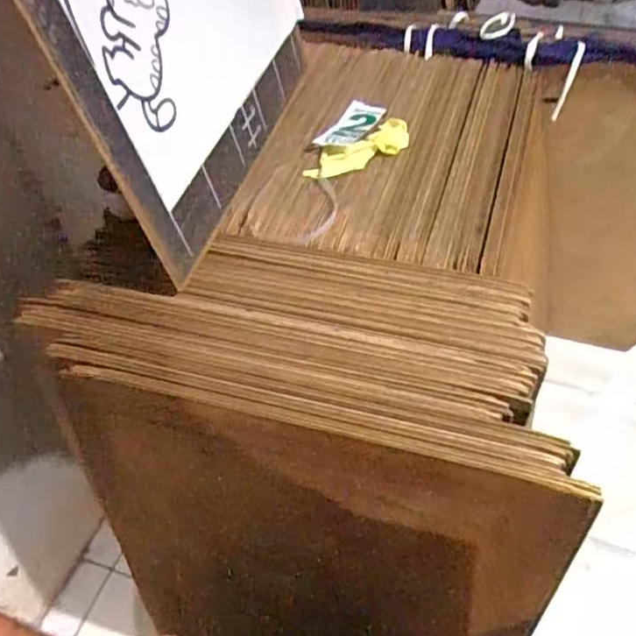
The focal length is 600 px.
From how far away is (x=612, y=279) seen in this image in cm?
142.7

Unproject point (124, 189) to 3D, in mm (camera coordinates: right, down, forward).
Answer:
(-214, -142, 663)

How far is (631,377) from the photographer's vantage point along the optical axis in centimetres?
156.7

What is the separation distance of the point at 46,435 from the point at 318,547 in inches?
20.72

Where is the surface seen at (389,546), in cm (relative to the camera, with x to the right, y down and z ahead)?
(8.9, 28.4, 74.1)

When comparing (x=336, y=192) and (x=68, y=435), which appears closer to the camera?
(x=336, y=192)

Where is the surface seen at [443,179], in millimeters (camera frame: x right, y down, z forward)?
(193, -213, 917)

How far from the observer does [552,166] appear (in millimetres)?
1254

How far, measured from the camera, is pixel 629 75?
43.08 inches

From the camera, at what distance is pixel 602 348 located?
1602 millimetres

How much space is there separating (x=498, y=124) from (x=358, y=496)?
2.343ft

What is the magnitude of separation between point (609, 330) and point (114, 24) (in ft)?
4.555

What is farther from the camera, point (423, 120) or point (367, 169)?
point (423, 120)

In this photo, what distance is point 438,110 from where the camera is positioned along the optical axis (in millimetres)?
1054

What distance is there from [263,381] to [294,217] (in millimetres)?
286

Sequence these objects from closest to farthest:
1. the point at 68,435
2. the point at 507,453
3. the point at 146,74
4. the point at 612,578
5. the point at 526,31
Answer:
the point at 507,453 < the point at 146,74 < the point at 68,435 < the point at 526,31 < the point at 612,578

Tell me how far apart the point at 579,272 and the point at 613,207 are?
19.9 centimetres

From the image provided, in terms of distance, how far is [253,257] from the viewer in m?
0.812

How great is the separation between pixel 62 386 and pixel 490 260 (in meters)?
0.714

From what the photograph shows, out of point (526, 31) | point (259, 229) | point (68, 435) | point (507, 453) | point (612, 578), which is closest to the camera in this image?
point (507, 453)

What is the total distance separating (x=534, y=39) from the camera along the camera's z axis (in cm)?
111.0

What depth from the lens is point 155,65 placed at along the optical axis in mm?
692

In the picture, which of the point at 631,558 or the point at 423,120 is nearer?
the point at 423,120
